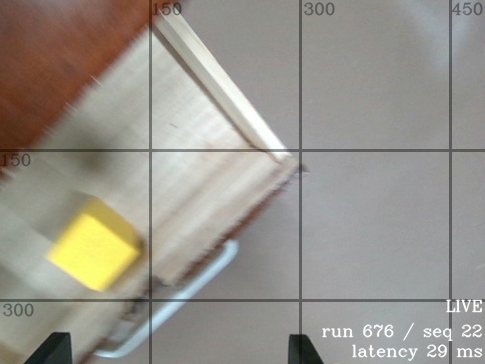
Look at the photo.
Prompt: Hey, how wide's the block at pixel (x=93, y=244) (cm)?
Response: Approximately 6.0 cm

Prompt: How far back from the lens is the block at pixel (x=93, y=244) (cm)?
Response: Approximately 29.3 cm

